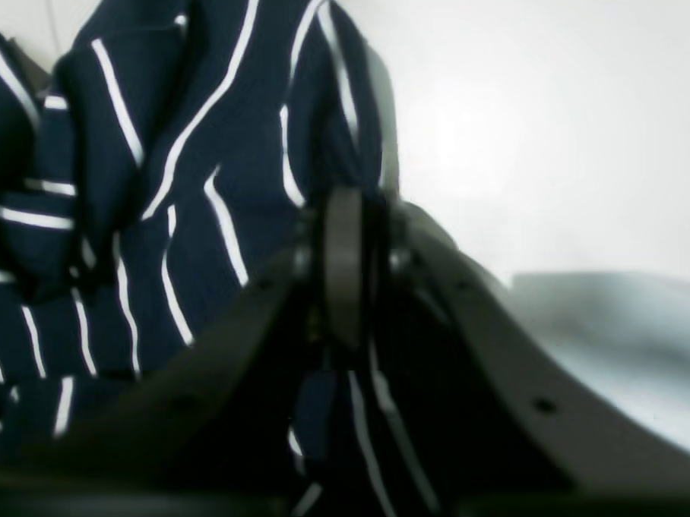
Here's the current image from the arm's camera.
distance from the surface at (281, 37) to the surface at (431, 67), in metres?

Straight line: 0.041 metres.

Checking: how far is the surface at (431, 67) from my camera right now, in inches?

I'd estimate 4.4 inches.

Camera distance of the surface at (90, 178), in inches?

5.1 inches or so.

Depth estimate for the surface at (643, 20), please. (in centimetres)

I'd say 9.4 centimetres.

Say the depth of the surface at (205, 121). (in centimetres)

It's about 12.0 centimetres away.

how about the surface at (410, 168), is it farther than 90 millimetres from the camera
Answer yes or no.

Yes.

